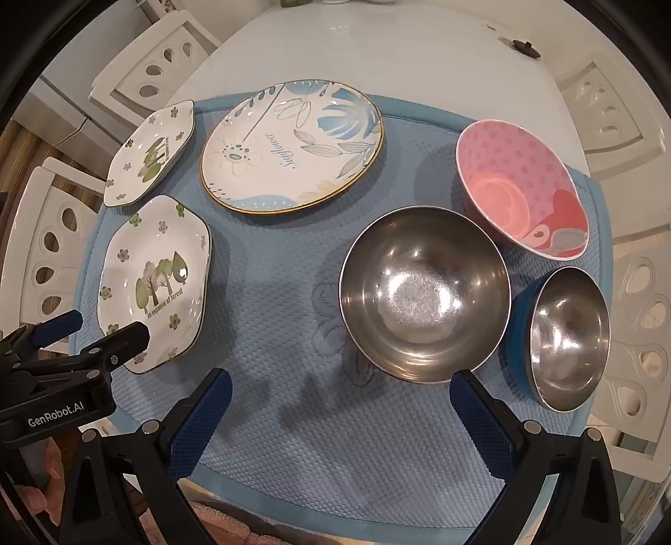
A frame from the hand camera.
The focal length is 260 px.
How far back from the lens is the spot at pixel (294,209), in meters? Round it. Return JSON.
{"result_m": 0.21}

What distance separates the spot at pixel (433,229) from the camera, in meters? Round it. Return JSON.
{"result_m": 0.18}

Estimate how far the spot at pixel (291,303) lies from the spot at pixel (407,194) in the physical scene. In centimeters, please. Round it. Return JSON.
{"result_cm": 15}

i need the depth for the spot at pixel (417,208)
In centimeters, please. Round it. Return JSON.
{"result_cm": 18}

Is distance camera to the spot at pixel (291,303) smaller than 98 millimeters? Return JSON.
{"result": false}

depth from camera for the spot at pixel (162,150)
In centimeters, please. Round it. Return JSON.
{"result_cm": 27}

